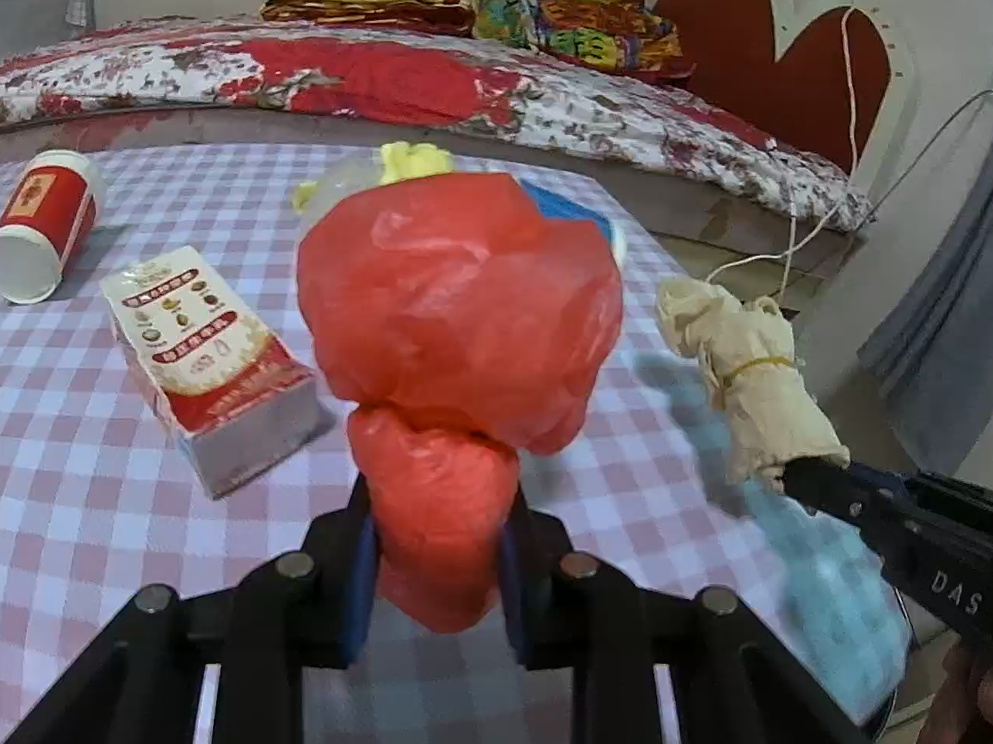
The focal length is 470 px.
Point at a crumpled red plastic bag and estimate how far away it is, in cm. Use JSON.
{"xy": [459, 300], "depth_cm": 8.4}
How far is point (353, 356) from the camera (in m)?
0.091
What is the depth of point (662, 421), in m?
0.213
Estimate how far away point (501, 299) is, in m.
0.085
